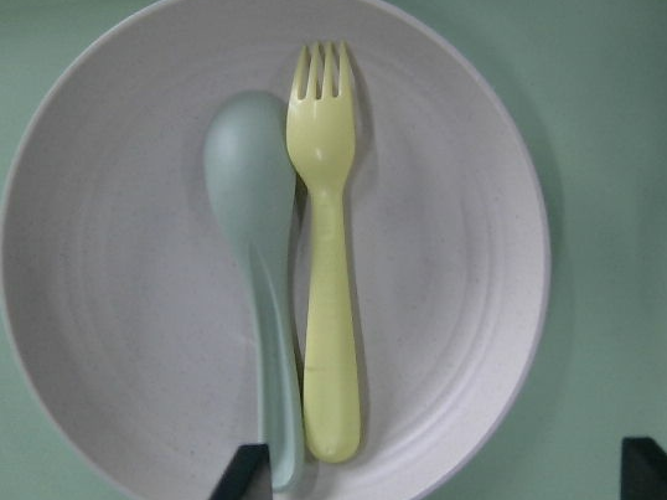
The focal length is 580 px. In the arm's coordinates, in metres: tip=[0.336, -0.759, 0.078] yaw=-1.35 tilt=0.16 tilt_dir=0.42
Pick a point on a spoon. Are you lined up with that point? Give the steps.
Spoon: pixel (249, 173)
Going straight down, the gripper lands at: (437, 402)
Gap right in the image ≈ -0.067 m
Gap up in the image ≈ 0.089 m
Image right, in the arm's axes = (cos(yaw), sin(yaw)) = (cos(-1.35), sin(-1.35)) = (0.219, -0.976)
Image up, in the arm's axes = (-sin(yaw), cos(yaw)) = (0.976, 0.219)
Move = gap right × image right + gap up × image up = -0.067 × (0.219, -0.976) + 0.089 × (0.976, 0.219) = (0.072, 0.085) m
New position = tip + move = (0.336, -0.759) + (0.072, 0.085) = (0.408, -0.674) m
Distance to move = √(0.072² + 0.085²) = 0.111 m
Lined up (within 0.02 m)? 0.111 ≥ 0.02, so no
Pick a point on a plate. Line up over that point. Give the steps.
Plate: pixel (128, 312)
Going straight down, the gripper lands at: (437, 402)
Gap right in the image ≈ -0.122 m
Gap up in the image ≈ 0.038 m
Image right, in the arm's axes = (cos(yaw), sin(yaw)) = (cos(-1.35), sin(-1.35)) = (0.219, -0.976)
Image up, in the arm's axes = (-sin(yaw), cos(yaw)) = (0.976, 0.219)
Move = gap right × image right + gap up × image up = -0.122 × (0.219, -0.976) + 0.038 × (0.976, 0.219) = (0.010, 0.127) m
New position = tip + move = (0.336, -0.759) + (0.010, 0.127) = (0.346, -0.632) m
Distance to move = √(0.010² + 0.127²) = 0.127 m
Lined up before moving (within 0.02 m)? 0.127 ≥ 0.02, so no
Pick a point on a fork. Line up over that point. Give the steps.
Fork: pixel (320, 114)
Going straight down, the gripper lands at: (437, 402)
Gap right in the image ≈ -0.041 m
Gap up in the image ≈ 0.110 m
Image right, in the arm's axes = (cos(yaw), sin(yaw)) = (cos(-1.35), sin(-1.35)) = (0.219, -0.976)
Image up, in the arm's axes = (-sin(yaw), cos(yaw)) = (0.976, 0.219)
Move = gap right × image right + gap up × image up = -0.041 × (0.219, -0.976) + 0.110 × (0.976, 0.219) = (0.098, 0.064) m
New position = tip + move = (0.336, -0.759) + (0.098, 0.064) = (0.434, -0.695) m
Distance to move = √(0.098² + 0.064²) = 0.117 m
Lined up before moving (within 0.02 m)? 0.117 ≥ 0.02, so no
